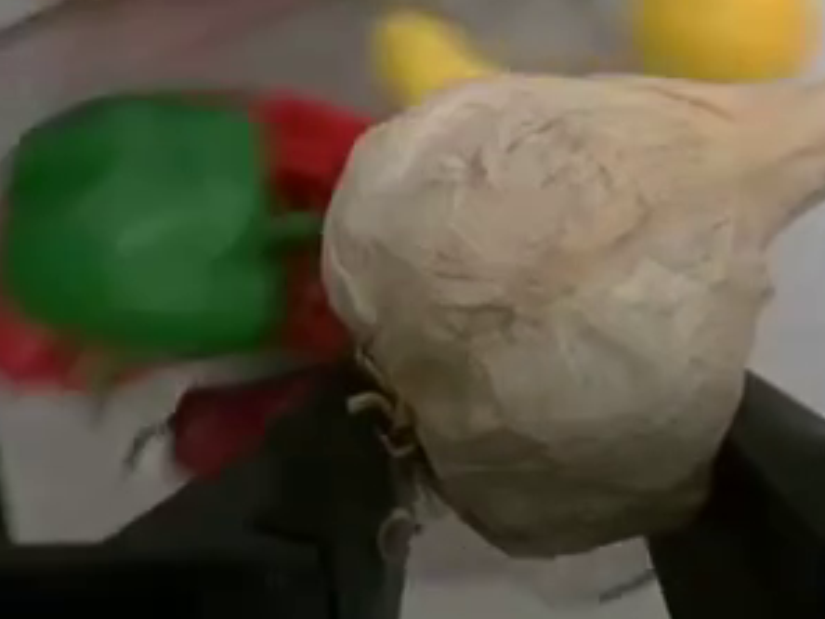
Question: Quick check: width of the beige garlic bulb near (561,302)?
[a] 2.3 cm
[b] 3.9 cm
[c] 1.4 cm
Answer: [b]

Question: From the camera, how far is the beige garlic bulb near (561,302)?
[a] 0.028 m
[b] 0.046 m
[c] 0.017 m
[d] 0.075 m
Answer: [d]

